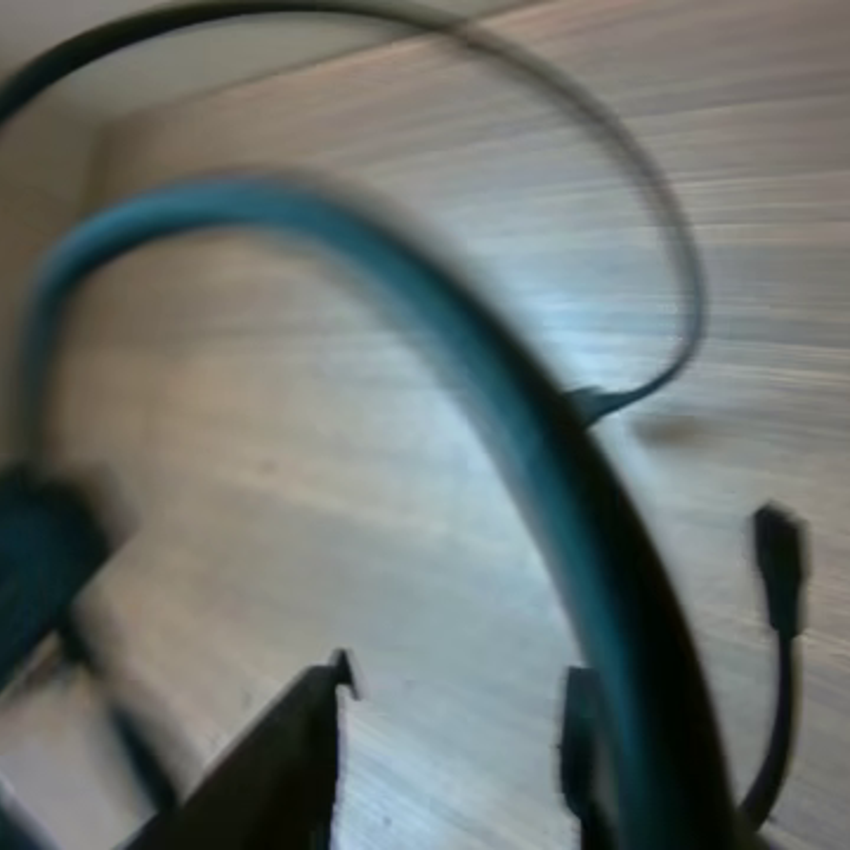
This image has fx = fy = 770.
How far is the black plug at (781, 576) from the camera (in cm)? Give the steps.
Physical size ≈ 6.5 cm
Endpoints: (776, 505), (787, 637)
Size in pixels = √((787 - 776)² + (637 - 505)²) = 132 px
Depth = focal length × physical size / size in pixels = 770 × 6.5 / 132 = 37.9 cm
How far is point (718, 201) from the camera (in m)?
0.430
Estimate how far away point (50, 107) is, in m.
0.886
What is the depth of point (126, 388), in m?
0.810
